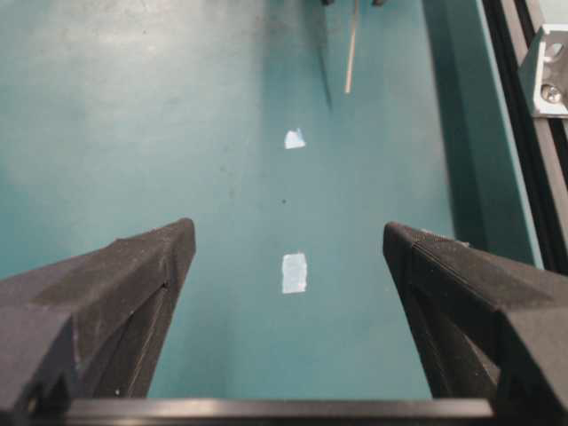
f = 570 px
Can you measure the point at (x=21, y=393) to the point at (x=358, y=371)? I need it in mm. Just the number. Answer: 156
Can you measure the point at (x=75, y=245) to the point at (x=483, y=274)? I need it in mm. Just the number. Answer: 185
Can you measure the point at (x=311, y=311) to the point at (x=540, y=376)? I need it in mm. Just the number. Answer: 146
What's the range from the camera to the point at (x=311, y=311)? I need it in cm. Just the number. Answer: 23.2
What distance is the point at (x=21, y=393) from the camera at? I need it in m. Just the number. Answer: 0.085
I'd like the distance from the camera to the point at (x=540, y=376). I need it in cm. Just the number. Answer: 8.9
